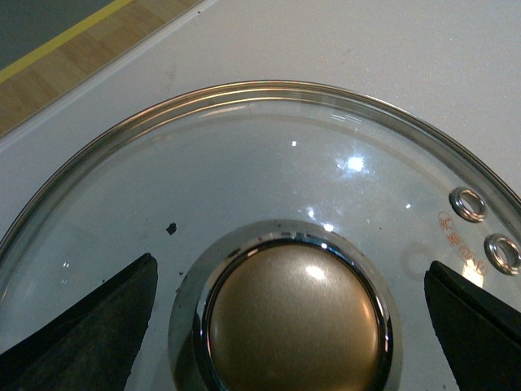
how far the lid knob at (297, 322) from gripper fingers
(in m) Return JSON.
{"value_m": 0.025}
